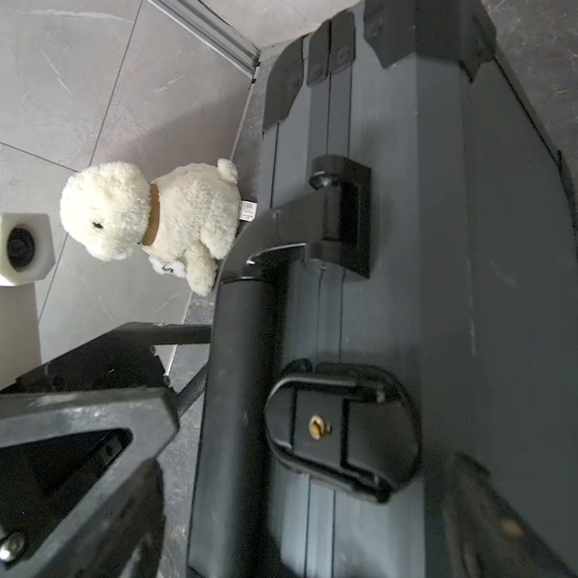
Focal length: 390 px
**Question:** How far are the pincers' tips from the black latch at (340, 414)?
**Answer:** Right now, the black latch at (340, 414) is 0.017 m from the gripper tips.

